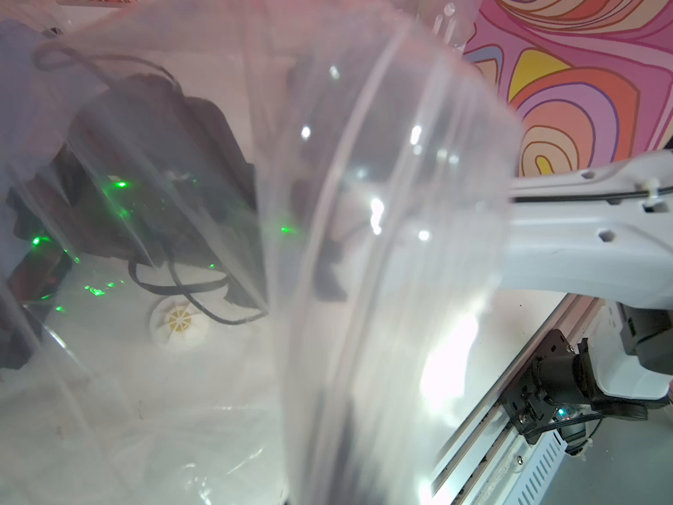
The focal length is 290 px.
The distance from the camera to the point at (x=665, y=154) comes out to 15.5 centimeters.
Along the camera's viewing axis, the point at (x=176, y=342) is 29.6 centimeters out.
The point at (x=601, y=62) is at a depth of 52.4 centimeters.
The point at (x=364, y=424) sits 14.1 centimeters from the camera.
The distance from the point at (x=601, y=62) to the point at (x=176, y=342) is 79.3 centimeters.
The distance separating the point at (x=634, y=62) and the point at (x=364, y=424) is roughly 71.2 centimeters.
